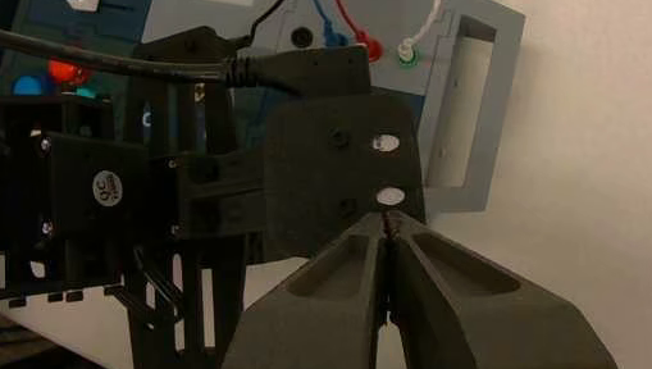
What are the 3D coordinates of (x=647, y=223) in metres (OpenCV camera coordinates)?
(0.215, 0.026, 0.356)

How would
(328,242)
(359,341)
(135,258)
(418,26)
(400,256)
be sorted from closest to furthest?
1. (359,341)
2. (400,256)
3. (328,242)
4. (135,258)
5. (418,26)

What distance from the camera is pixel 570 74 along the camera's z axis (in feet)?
1.223

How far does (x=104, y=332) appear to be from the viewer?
466mm

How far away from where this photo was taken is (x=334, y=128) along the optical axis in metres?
0.156

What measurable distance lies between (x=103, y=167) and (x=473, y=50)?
29.6cm

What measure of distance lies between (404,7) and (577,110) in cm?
14.9

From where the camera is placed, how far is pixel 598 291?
1.190 ft

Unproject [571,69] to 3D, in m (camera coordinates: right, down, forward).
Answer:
(0.175, -0.081, 0.373)

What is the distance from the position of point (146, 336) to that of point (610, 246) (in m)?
0.296

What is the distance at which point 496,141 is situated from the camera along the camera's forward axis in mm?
307

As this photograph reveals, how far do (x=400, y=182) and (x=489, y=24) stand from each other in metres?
0.198

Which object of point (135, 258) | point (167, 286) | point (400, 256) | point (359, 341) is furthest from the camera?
point (167, 286)

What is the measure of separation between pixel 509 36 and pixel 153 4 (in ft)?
0.779

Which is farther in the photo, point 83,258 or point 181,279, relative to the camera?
point 181,279

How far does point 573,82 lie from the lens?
0.372 meters

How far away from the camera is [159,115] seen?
0.773ft

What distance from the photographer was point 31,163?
0.554 feet

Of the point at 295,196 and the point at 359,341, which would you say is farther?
the point at 295,196

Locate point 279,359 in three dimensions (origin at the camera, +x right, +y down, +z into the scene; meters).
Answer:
(-0.006, 0.023, 0.074)

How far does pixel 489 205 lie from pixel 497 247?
0.030 m

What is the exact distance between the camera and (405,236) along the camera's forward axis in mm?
119
